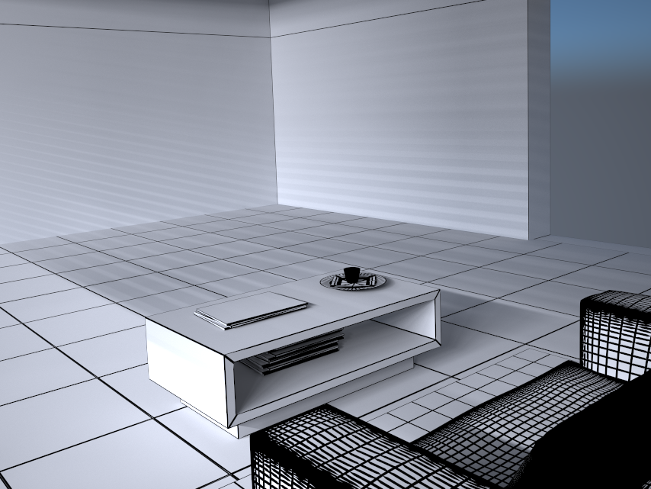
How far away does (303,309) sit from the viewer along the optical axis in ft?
9.84

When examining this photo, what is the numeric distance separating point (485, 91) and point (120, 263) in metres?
3.68

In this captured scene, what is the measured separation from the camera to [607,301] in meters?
2.40

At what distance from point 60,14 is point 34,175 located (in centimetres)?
172

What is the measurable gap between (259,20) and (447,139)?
3.33 m

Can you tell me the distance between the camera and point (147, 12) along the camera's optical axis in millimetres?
7550

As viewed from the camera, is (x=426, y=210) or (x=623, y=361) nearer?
(x=623, y=361)

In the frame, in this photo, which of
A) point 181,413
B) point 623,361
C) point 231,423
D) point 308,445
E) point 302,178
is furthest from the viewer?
point 302,178

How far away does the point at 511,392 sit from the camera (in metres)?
2.27

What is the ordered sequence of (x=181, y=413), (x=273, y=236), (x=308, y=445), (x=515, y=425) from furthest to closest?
(x=273, y=236), (x=181, y=413), (x=515, y=425), (x=308, y=445)

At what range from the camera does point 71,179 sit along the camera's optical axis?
287 inches

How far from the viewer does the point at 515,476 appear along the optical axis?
55.5 inches

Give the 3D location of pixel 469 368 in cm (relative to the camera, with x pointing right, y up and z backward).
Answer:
(69, -59, -330)

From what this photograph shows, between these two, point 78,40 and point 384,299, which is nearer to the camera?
point 384,299

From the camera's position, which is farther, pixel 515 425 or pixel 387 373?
pixel 387 373

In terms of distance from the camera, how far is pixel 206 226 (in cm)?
757

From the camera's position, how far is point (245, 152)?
867cm

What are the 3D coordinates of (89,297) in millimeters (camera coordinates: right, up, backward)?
(-1657, -370, -4794)

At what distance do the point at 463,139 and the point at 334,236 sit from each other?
1596 mm

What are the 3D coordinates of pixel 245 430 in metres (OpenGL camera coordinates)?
(-0.31, -0.72, -2.71)

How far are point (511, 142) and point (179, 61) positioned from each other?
4.08m

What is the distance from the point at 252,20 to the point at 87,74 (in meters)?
2.32

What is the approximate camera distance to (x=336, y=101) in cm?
788
